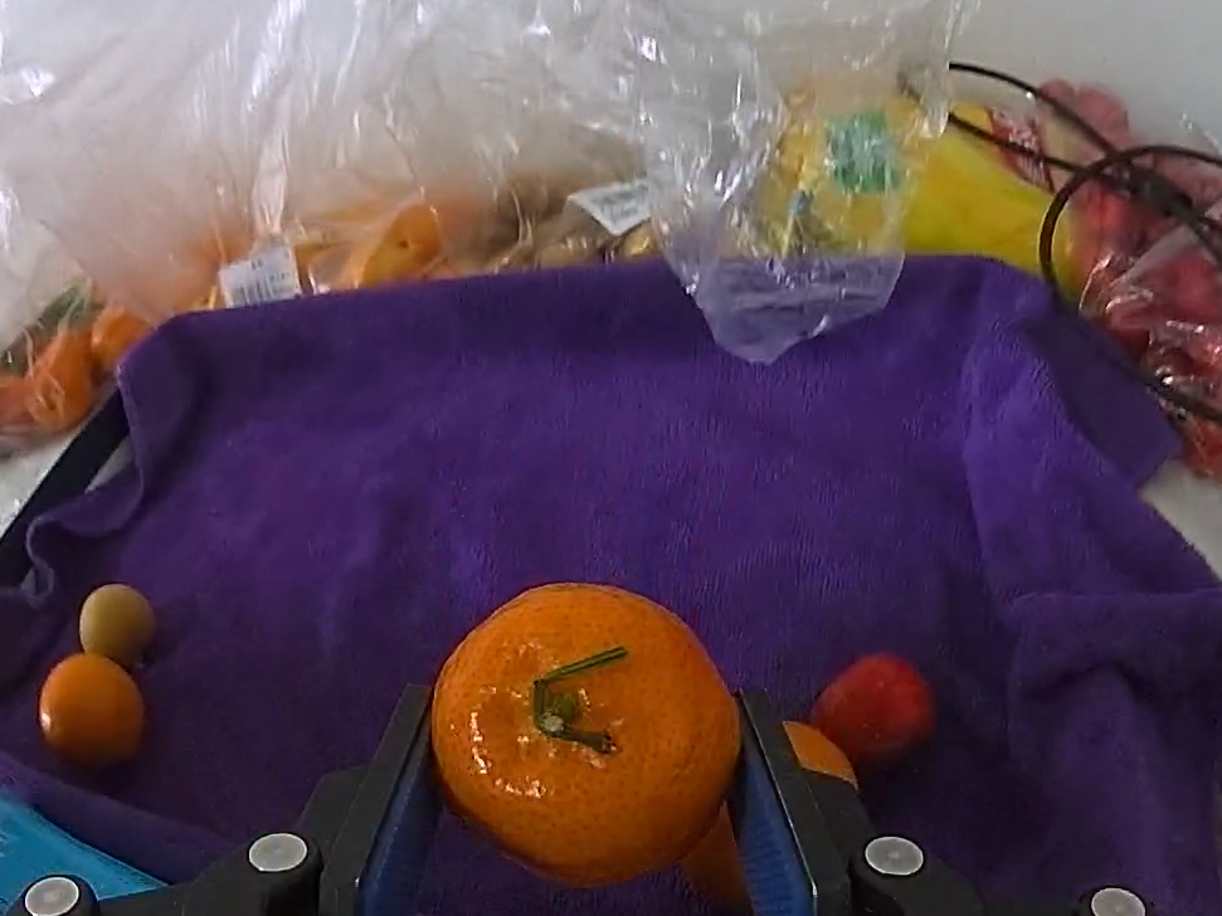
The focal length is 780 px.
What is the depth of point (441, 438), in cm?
25.3
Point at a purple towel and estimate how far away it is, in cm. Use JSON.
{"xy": [358, 474], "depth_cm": 24.9}
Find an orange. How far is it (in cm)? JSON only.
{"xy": [582, 712], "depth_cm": 9.5}
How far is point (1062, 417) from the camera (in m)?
0.152
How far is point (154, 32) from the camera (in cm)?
17.3
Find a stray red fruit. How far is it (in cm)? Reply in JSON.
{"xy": [875, 712], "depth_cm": 13.7}
